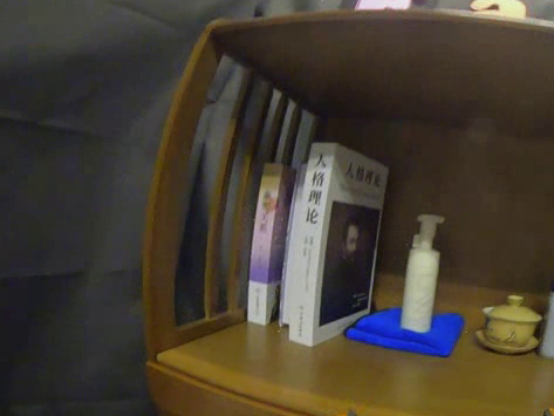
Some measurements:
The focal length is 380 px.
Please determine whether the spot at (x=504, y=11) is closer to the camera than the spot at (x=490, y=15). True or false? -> false
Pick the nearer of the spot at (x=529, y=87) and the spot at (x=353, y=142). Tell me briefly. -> Looks like the spot at (x=529, y=87).
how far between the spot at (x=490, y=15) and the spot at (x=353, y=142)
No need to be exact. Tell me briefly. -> Around 395 mm.
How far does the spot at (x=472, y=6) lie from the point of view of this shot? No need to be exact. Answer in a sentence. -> It's roughly 1103 mm from the lens.
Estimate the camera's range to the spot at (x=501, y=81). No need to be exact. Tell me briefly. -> 341 mm.
